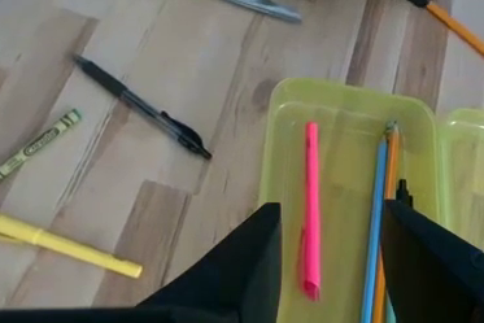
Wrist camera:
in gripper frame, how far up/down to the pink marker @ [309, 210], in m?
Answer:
0.10 metres down
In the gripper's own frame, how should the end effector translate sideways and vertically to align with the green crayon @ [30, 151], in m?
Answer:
0.20 metres to the left, 0.06 metres down
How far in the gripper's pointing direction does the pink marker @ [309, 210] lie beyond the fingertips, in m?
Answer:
0.19 metres
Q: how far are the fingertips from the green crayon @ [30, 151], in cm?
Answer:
29 centimetres
